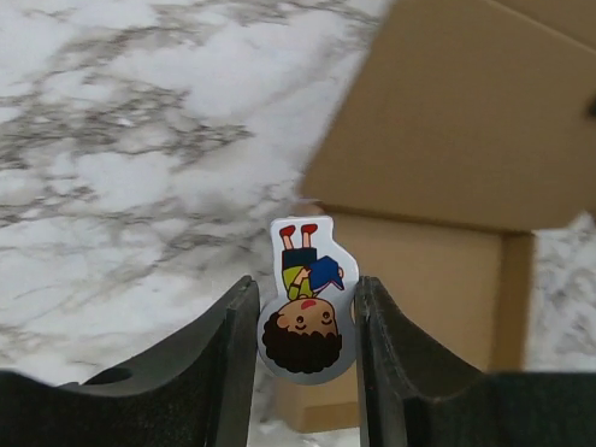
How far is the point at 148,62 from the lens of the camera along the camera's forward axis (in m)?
0.349

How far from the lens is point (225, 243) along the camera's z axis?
0.329 meters

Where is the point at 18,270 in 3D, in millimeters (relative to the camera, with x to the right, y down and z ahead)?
(-156, 26, 274)

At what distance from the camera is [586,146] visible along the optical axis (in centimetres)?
29.2

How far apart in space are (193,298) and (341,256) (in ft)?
0.627

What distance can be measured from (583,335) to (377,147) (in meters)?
0.357

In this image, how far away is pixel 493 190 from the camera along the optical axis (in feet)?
0.980

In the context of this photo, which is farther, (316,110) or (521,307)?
(316,110)

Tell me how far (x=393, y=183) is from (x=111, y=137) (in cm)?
18.8

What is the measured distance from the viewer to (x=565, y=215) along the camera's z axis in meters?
0.343

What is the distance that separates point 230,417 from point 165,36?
329 millimetres

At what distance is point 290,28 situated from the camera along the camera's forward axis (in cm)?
41.7

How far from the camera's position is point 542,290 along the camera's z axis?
1.466ft

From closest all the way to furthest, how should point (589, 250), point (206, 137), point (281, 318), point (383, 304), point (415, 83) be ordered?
point (383, 304), point (281, 318), point (415, 83), point (206, 137), point (589, 250)

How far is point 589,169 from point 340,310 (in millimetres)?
264

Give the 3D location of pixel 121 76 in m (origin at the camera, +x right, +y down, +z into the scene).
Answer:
(-0.122, -0.102, 0.337)

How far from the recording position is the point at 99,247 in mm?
295

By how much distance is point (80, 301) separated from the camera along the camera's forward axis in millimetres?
282

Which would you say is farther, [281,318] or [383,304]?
[281,318]

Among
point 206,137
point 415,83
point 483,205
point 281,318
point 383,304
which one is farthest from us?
point 206,137

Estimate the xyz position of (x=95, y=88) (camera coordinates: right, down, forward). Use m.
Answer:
(-0.135, -0.090, 0.327)

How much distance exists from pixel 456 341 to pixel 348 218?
13.6 centimetres
